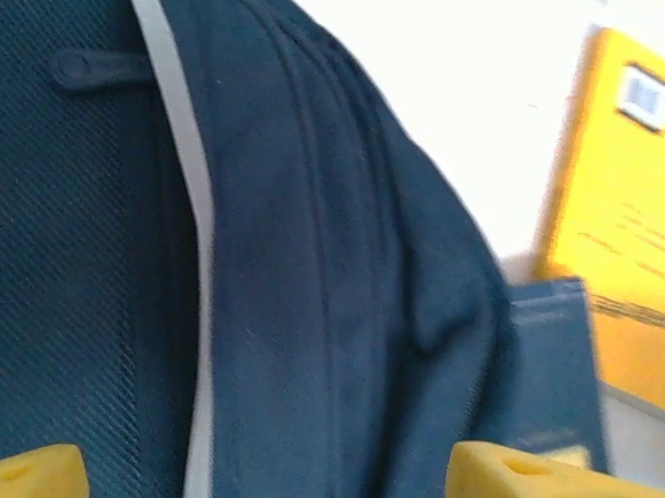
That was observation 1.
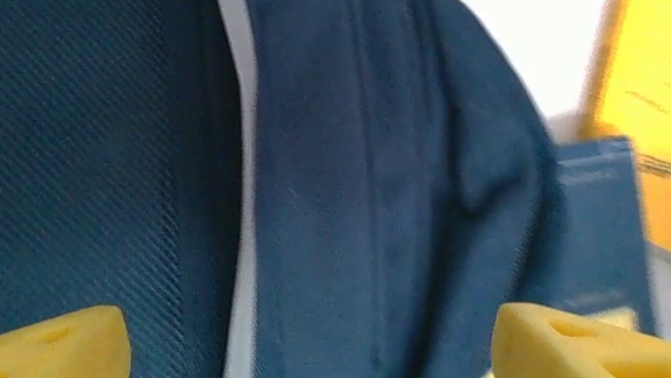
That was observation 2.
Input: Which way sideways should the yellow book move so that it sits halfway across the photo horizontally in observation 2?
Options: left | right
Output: left
